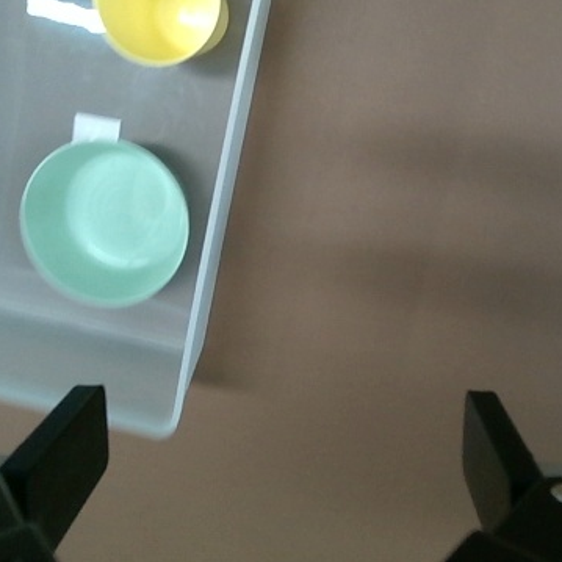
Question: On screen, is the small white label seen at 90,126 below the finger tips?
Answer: No.

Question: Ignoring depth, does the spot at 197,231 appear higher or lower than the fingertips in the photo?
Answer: In the photo, the spot at 197,231 appears higher than the fingertips.

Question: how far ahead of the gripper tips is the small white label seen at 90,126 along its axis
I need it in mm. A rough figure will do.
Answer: 308 millimeters.

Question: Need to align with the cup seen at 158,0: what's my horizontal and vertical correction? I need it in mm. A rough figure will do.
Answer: It needs 111 millimeters to the left and 178 millimeters up.

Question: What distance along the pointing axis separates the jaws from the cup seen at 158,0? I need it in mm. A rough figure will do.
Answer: 292 millimeters along the approach axis.

